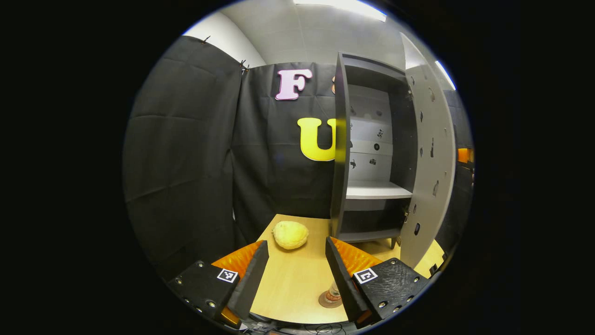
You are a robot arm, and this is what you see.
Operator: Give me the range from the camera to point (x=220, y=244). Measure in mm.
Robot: 958 mm
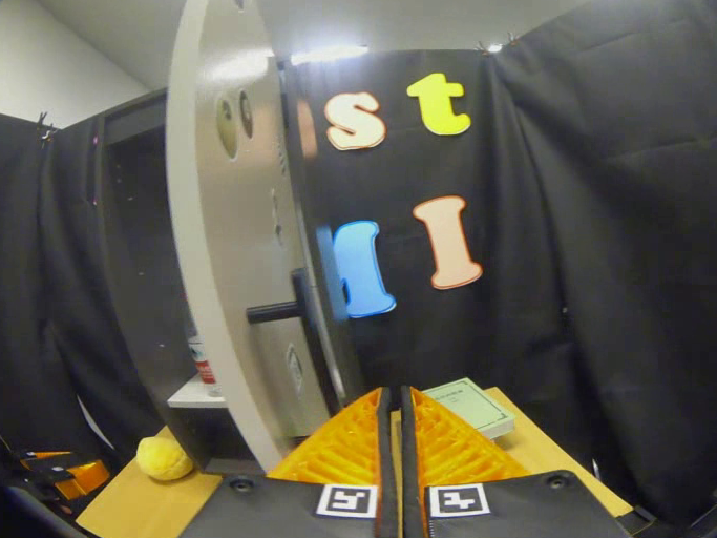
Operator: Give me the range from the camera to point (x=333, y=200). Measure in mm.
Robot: 916 mm
